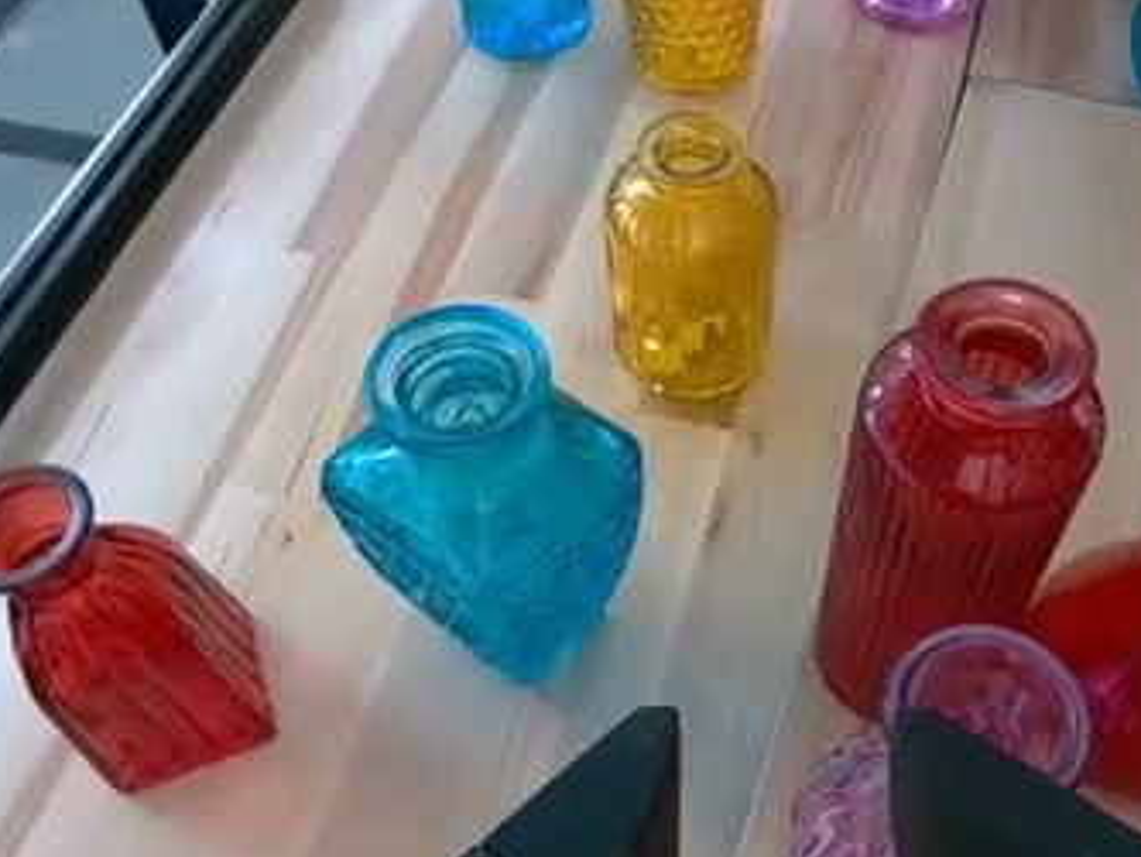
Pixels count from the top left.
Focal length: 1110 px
Prompt: What's the distance from my viewpoint to the slim red vase at <138, 659>? Roughly is fine.
Response: 31 centimetres

Prompt: Determine whether the slim red vase at <138, 659> is narrower than 10 centimetres. True or false?
Response: true

